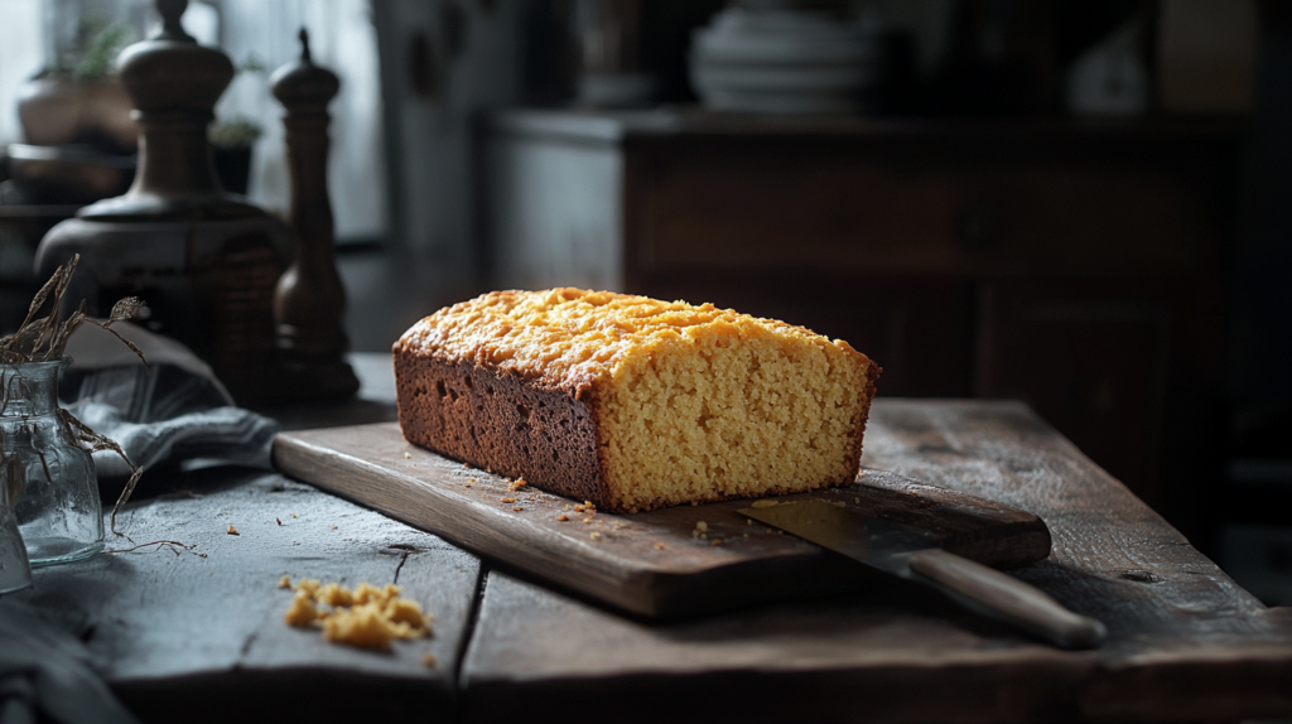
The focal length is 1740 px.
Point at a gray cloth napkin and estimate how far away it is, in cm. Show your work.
Location: (157, 402)
Edge pixels: (71, 367), (268, 452)
Size in pixels = √((268 - 71)² + (452 - 367)²) = 215 px
Actual size ≈ 9.8 cm
Depth = focal length × actual size / size in pixels = 1740 × 9.8 / 215 = 79.3 cm
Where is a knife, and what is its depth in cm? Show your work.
Location: (933, 569)
Edge pixels: (747, 507), (1104, 638)
Size in pixels = √((1104 - 747)² + (638 - 507)²) = 380 px
Actual size ≈ 12.9 cm
Depth = focal length × actual size / size in pixels = 1740 × 12.9 / 380 = 59.1 cm
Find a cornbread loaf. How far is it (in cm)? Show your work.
Location: (634, 397)
Edge pixels: (396, 375), (862, 416)
Size in pixels = √((862 - 396)² + (416 - 375)²) = 468 px
Actual size ≈ 18.4 cm
Depth = focal length × actual size / size in pixels = 1740 × 18.4 / 468 = 68.4 cm
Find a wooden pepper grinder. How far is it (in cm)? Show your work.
Location: (311, 240)
Edge pixels: (303, 29), (318, 397)
Size in pixels = √((318 - 303)² + (397 - 29)²) = 368 px
Actual size ≈ 18.8 cm
Depth = focal length × actual size / size in pixels = 1740 × 18.8 / 368 = 88.9 cm
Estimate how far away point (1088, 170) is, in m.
1.200
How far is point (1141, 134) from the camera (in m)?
1.180
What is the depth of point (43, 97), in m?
0.989
